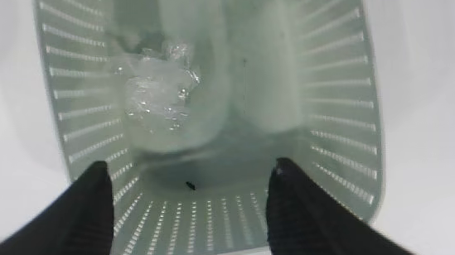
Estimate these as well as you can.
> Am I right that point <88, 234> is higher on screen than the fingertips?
No.
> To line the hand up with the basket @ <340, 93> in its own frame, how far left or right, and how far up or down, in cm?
It's 8.8cm to the right and 2.7cm down.
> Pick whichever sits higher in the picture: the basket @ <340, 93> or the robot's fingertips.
In the picture, the basket @ <340, 93> appears higher than the robot's fingertips.
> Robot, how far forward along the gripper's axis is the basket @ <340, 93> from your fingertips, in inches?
Estimated 4.2in.
